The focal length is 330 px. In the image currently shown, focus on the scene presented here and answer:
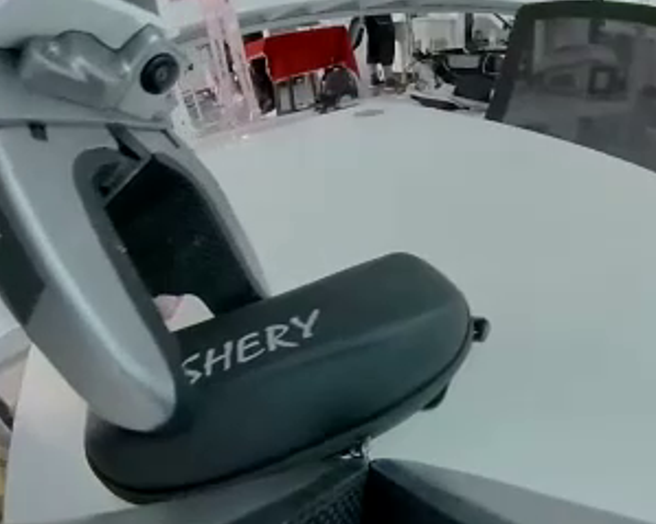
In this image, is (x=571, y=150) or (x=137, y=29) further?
(x=571, y=150)

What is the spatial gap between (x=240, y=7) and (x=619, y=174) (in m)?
0.709

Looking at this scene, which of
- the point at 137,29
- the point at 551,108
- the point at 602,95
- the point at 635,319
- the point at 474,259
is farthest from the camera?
the point at 551,108

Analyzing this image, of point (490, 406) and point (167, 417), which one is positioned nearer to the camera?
point (167, 417)

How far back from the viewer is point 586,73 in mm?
523

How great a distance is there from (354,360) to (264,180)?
370mm

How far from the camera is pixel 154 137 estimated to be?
146mm

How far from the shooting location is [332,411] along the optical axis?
0.091 meters

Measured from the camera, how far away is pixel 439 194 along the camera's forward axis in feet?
0.994

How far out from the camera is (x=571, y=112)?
56.5 centimetres

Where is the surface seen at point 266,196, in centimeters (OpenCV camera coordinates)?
(-7.2, -7.7, 38.5)

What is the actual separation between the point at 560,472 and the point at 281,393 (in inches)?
4.64

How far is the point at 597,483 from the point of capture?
8.9 centimetres

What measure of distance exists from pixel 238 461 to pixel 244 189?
375 mm

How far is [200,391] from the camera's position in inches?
3.71

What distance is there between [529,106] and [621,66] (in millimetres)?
222

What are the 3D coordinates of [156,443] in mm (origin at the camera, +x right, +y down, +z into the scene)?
(-52, 52, 85)

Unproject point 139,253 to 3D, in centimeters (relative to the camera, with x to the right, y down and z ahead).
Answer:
(-9.6, -0.6, 16.0)

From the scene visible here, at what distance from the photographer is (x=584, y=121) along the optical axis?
0.543 m

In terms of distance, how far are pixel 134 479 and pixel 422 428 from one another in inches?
4.51

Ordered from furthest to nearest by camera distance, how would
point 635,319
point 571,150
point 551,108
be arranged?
point 551,108, point 571,150, point 635,319

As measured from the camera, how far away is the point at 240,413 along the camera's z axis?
89 millimetres

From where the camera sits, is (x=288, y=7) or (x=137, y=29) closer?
(x=137, y=29)
